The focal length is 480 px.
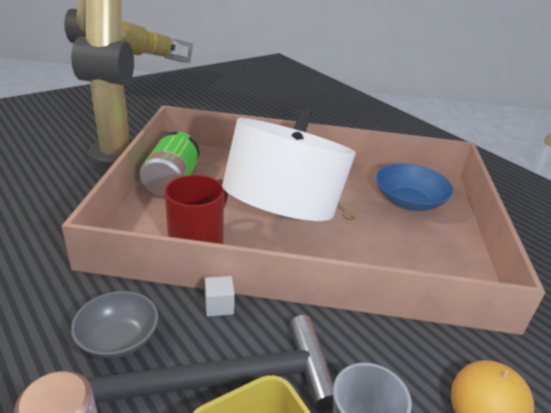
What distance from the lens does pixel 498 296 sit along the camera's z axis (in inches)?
23.06

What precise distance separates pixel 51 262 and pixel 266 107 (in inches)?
25.80

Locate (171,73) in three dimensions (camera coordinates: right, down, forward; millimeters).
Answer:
(-281, -360, 1301)

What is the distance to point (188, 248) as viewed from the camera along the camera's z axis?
606 mm

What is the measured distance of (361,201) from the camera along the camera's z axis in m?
0.84

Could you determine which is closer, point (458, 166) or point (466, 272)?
point (466, 272)

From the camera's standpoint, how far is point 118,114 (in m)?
0.81

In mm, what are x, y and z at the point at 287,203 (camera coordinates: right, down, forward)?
(15, -4, 609)

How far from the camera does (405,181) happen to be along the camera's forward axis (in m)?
0.89

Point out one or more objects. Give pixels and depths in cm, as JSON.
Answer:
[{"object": "bowl", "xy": [413, 187], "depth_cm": 88.1}, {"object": "mug", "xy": [199, 216], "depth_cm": 64.3}, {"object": "pot", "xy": [287, 169], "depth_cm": 59.7}, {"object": "cube", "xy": [219, 296], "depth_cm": 58.8}]

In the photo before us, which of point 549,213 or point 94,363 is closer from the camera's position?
point 94,363

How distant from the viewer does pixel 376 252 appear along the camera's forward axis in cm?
72.7

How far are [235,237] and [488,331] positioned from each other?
1.217 ft

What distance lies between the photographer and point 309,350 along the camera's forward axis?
1.769 feet

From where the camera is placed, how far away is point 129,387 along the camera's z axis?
19.29 inches

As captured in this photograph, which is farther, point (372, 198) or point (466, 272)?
point (372, 198)

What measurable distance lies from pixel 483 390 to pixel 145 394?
33.7 centimetres

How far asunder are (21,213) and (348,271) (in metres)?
0.51
